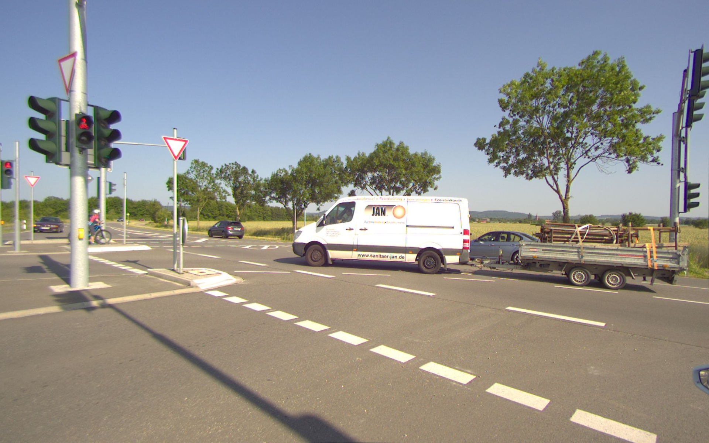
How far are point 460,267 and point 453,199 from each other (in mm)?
2590

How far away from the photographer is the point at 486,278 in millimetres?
9888

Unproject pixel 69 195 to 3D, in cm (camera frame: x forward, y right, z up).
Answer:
(687, -543, 52)

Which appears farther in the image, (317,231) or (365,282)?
(317,231)

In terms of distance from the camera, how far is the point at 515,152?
93.3ft

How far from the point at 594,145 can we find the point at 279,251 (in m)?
21.4

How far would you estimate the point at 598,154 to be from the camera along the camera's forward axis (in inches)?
928

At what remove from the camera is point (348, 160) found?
109ft

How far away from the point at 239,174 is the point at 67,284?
46.6 meters

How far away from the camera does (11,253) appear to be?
40.8ft

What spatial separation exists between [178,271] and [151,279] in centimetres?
59

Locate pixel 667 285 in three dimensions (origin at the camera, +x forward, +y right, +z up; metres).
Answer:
(9.93, 8.48, -1.61)

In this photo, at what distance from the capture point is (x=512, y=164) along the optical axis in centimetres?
2798

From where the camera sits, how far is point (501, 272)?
1140 centimetres

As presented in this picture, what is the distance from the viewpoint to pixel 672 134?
1443 cm

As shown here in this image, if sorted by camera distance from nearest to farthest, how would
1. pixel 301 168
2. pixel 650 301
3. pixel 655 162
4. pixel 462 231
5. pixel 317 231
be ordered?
pixel 650 301, pixel 462 231, pixel 317 231, pixel 655 162, pixel 301 168

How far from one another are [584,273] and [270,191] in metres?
41.6

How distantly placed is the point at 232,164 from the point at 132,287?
47.8 m

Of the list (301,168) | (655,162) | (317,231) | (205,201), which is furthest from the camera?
(205,201)

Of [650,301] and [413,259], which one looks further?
[413,259]

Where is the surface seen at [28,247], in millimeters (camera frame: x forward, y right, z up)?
(14256, -12880, -881)

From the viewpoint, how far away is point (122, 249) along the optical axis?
49.3 feet

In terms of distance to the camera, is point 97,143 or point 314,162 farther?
point 314,162
